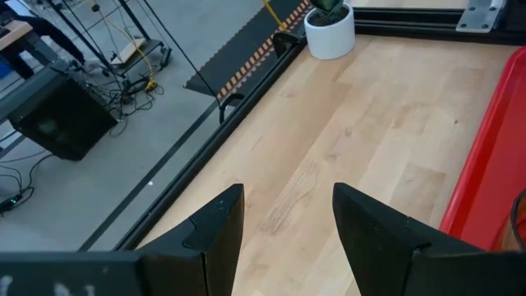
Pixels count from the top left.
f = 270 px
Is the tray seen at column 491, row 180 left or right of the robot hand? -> My answer: right.
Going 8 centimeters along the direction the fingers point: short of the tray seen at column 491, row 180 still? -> yes
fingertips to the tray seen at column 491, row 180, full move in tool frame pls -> You'd move 26.8 centimeters right, 8.9 centimeters down and 19.6 centimeters forward.
